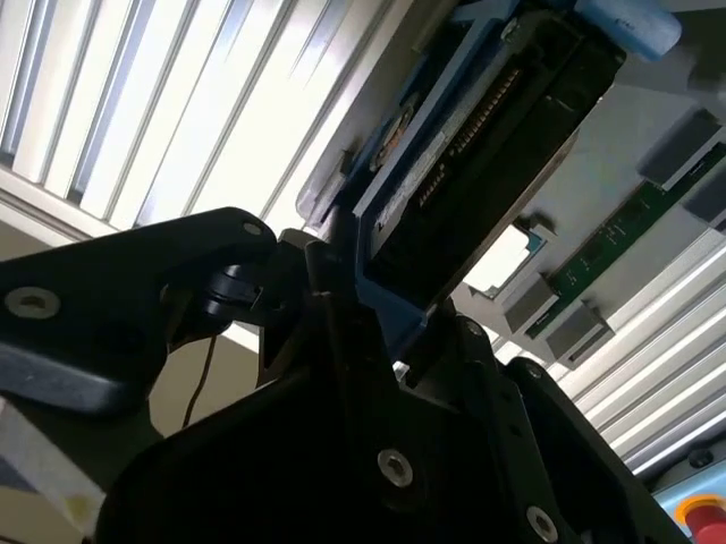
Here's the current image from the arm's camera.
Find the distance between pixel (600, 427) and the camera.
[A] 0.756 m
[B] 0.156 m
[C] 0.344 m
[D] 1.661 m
[C]
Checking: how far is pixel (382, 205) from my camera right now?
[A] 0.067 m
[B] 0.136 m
[B]
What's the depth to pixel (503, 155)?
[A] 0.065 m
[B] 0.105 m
[B]
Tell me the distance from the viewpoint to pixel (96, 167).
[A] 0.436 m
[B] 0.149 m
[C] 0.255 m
[C]
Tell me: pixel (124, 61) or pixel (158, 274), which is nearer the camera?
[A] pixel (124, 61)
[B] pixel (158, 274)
[B]
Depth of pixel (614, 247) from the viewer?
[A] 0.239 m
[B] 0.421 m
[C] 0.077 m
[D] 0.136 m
[A]
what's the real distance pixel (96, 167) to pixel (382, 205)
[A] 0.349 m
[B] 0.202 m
[B]
